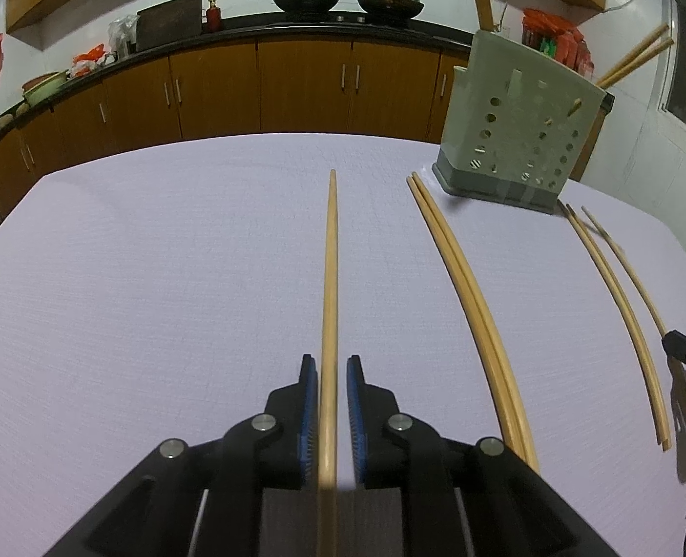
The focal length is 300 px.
In camera coordinates, the point at (114, 280) has a depth of 16 cm.
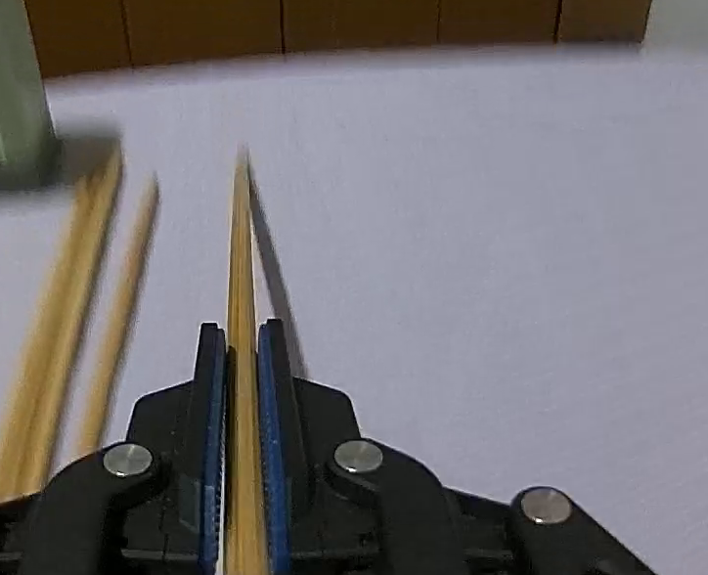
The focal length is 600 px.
In camera coordinates, the point at (385, 210) has a depth of 29 cm.
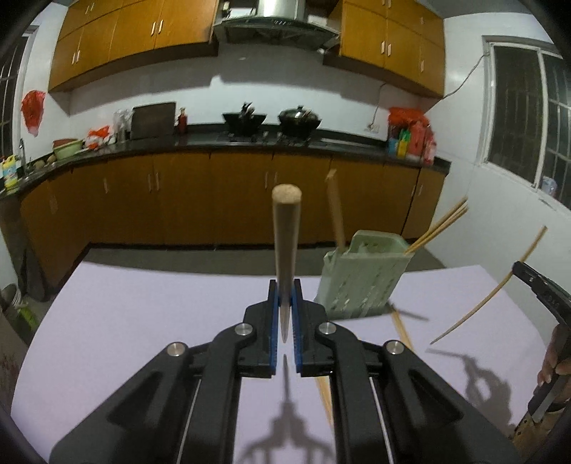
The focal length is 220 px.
In camera coordinates, the point at (202, 161) has a depth of 123 cm.
